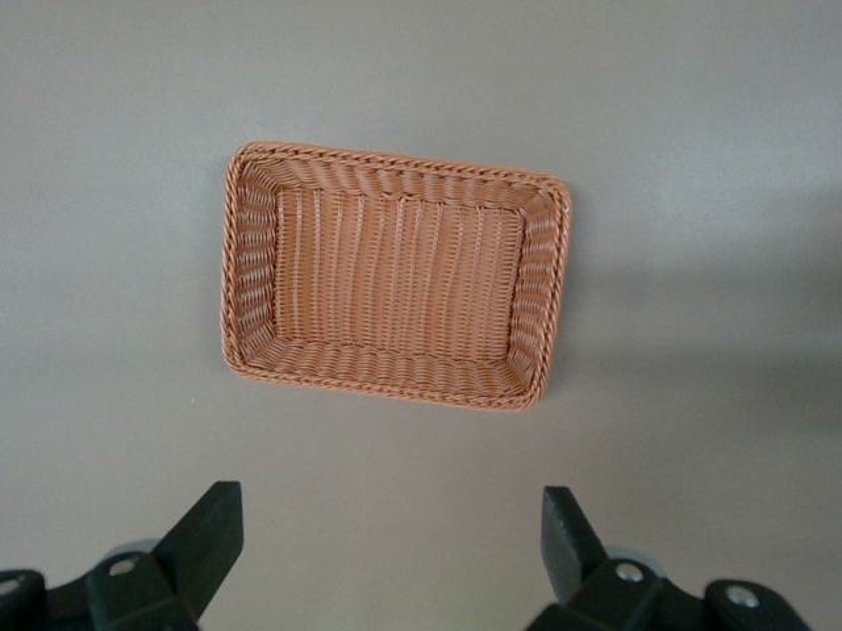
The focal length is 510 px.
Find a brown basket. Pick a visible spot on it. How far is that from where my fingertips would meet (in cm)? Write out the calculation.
Where the fingertips would meet: pixel (393, 513), depth ~ 16.4 cm
Brown basket: pixel (387, 275), depth ~ 57.7 cm
Ahead = object depth - fingertip depth = 57.7 - 16.4 = 41.3 cm
Right of the fingertips ~ -3.2 cm
Down from the fingertips ~ -11.4 cm
Total distance = sqrt(ahead**2 + right**2 + down**2) = sqrt(41.3**2 + (-3.2)**2 + (-11.4)**2) = 43.0 cm
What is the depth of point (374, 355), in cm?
58.8
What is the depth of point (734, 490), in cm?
60.9
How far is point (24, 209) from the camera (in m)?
0.58
